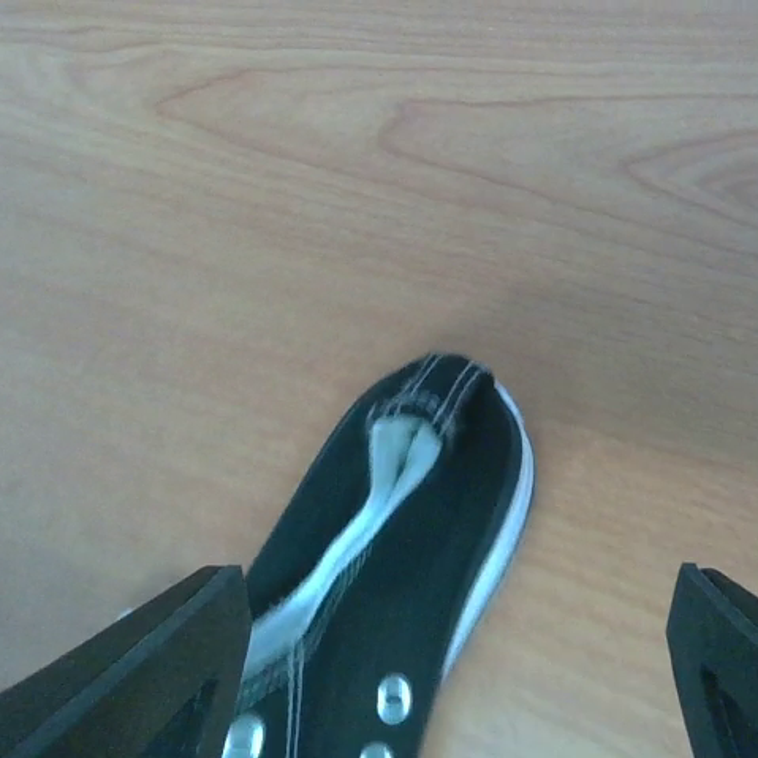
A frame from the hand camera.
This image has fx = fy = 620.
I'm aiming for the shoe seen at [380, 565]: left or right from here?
left
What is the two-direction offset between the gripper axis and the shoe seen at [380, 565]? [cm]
left 2.0 cm, then down 4.2 cm
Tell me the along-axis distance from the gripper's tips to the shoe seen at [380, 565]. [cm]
about 5.3 cm
